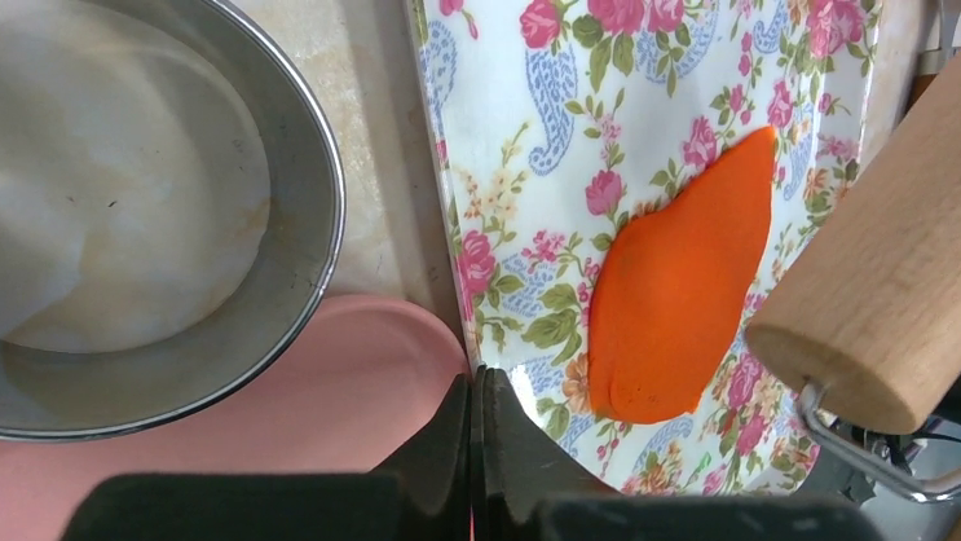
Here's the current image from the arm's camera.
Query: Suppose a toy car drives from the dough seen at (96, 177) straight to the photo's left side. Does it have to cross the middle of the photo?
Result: no
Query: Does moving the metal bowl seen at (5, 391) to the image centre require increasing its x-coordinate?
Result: yes
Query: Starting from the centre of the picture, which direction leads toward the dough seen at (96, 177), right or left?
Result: left
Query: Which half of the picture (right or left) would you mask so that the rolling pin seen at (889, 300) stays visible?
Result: left
